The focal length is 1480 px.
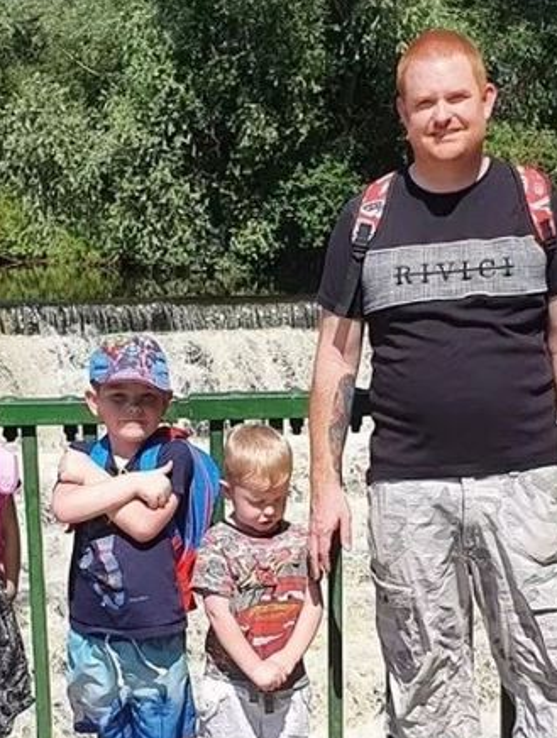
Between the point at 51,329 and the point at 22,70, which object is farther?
the point at 22,70

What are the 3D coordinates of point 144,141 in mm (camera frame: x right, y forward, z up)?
(-2264, 25418, 3847)

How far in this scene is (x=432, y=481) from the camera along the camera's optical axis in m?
3.68

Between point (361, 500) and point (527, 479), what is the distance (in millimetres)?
8086

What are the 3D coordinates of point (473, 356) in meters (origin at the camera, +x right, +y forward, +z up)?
(0.48, 3.61, 0.03)

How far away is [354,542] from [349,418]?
7.54 meters

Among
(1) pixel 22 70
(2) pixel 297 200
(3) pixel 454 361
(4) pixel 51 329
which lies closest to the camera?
(3) pixel 454 361

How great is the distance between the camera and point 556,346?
3680 millimetres

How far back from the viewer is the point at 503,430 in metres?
3.62

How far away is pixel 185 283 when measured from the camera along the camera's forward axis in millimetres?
25833

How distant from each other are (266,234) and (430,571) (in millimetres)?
22389

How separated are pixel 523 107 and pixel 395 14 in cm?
435

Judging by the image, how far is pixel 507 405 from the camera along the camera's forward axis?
361 cm

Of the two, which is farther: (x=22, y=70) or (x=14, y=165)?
(x=22, y=70)

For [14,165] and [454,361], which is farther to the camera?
[14,165]

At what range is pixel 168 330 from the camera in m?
16.5

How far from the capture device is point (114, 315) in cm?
1682

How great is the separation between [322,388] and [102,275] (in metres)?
23.2

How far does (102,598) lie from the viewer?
3.87 m

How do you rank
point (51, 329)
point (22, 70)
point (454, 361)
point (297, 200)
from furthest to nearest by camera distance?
point (22, 70) > point (297, 200) > point (51, 329) > point (454, 361)

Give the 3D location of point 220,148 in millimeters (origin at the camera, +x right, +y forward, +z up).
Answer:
(-996, 26016, 3827)

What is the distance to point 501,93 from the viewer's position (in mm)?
27779

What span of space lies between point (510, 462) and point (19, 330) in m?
13.5
